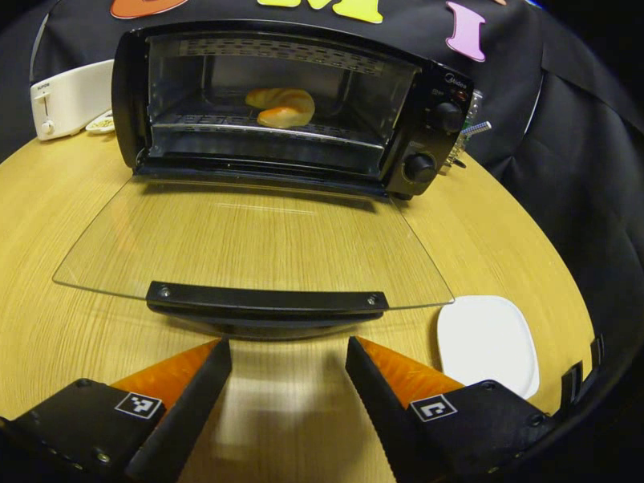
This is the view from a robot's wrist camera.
Point (448, 223) is it farther from camera than point (451, 146)? (Y/N)
Answer:
Y
Which of these two is further from the camera: point (485, 339), point (405, 363)?
Answer:
Point (485, 339)
I'd like to know the distance between point (281, 320) and point (240, 148).
Answer:
7.5 in
what depth is point (281, 320) at
Answer:
5.1 in
Compute the depth of point (240, 148) in camera coordinates.
Answer:
9.0 in
